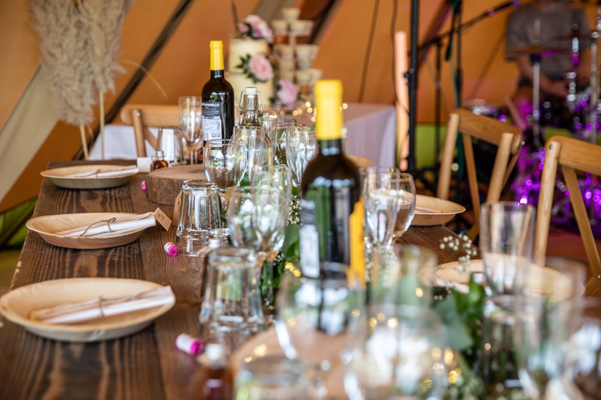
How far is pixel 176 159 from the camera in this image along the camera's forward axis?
1.96 m

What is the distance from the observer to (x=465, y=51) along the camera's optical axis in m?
5.92

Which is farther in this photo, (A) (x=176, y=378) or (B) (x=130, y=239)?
(B) (x=130, y=239)

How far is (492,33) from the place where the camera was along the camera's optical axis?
19.3 ft

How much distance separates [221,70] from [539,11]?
451cm

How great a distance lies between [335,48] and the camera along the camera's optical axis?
17.2ft

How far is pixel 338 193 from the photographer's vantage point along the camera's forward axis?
0.78 meters

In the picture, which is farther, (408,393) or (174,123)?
(174,123)

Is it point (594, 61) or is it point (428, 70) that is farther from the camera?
point (428, 70)

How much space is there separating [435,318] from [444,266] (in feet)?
1.66

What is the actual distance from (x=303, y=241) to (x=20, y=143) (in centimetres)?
269

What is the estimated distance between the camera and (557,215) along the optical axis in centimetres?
449

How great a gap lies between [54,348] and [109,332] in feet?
0.21

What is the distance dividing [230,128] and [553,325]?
110 cm

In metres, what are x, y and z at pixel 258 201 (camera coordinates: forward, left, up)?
(0.88, 0.05, 0.00)

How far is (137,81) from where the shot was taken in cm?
357

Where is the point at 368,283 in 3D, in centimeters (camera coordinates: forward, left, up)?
(85, -9, -11)

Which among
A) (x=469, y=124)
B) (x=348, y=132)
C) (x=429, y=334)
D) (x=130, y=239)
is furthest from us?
(x=348, y=132)

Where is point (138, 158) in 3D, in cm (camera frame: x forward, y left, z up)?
(204, 49, 12)

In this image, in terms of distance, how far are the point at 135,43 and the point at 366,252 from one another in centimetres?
274

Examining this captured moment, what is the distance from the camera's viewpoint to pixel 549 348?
606 millimetres

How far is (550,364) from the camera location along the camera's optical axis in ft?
2.00

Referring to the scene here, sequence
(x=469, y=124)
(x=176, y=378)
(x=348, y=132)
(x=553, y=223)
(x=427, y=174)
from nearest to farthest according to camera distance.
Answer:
(x=176, y=378) < (x=469, y=124) < (x=348, y=132) < (x=553, y=223) < (x=427, y=174)
